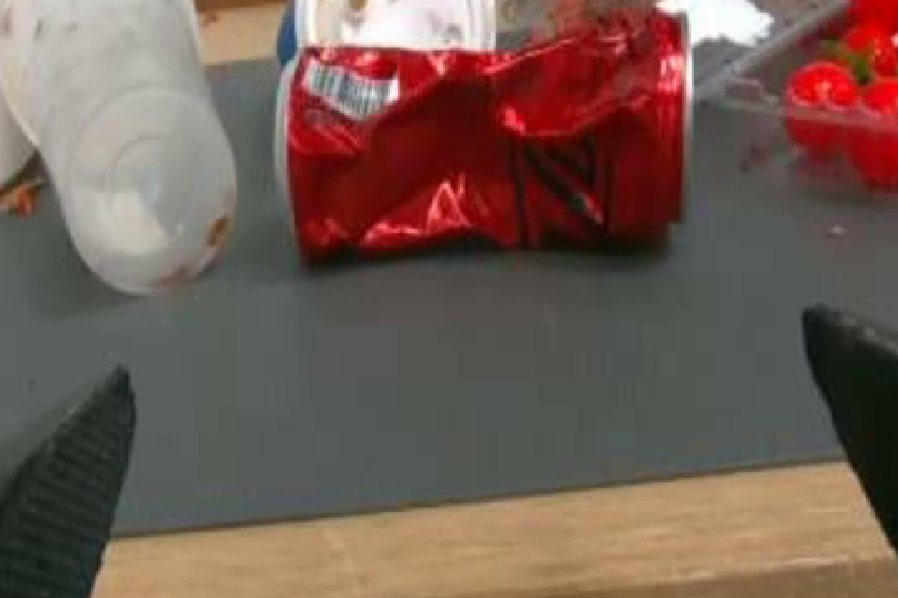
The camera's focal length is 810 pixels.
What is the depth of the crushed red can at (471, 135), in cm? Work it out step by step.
True size ≈ 12.8 cm
Opposite edges: (278, 144), (689, 126)
Size in the image = √((689 − 278)² + (144 − 126)²) = 411 px
Depth = focal length × true size / size in the image = 810 × 12.8 / 411 = 25.2 cm
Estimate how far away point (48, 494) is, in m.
0.095
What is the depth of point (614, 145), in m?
0.254
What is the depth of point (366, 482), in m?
0.196
